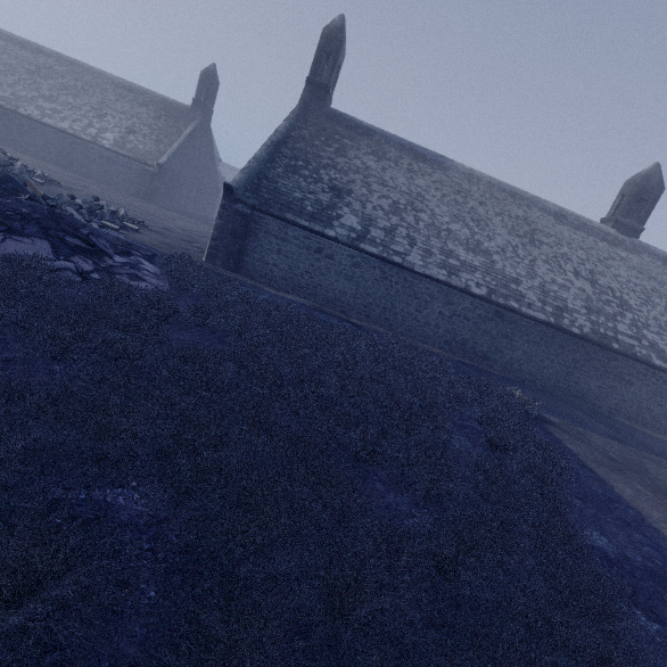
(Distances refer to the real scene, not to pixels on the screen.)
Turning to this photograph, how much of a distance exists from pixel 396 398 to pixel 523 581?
3823 millimetres

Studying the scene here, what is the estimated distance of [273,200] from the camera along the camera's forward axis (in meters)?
15.5

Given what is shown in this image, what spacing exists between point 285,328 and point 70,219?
6922 millimetres

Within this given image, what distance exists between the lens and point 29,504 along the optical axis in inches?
102

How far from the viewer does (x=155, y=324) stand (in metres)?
6.73

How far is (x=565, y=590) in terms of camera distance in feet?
12.3

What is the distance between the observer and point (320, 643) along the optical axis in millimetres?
2594

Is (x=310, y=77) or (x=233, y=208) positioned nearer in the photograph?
(x=233, y=208)

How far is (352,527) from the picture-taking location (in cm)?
340

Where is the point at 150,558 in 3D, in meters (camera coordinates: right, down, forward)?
(-1.45, 1.80, 2.91)

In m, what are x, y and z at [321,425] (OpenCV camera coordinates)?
(-0.17, 1.38, 5.45)

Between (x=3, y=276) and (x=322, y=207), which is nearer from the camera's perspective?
(x=3, y=276)

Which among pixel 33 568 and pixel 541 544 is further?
pixel 541 544

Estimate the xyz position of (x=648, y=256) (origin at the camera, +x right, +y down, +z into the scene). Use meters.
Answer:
(18.28, -4.44, 20.71)

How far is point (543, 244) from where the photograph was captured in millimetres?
18546

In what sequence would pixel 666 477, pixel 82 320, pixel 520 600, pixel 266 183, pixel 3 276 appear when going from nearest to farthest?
pixel 520 600 → pixel 82 320 → pixel 3 276 → pixel 666 477 → pixel 266 183

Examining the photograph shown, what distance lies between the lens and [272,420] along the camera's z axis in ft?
15.3

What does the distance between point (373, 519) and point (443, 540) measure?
2.61 ft

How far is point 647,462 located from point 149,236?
20548mm

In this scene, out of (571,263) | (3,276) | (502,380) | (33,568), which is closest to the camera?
(33,568)

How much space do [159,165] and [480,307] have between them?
2755cm

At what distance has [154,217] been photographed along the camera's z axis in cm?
2300

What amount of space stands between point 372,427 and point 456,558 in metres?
2.58
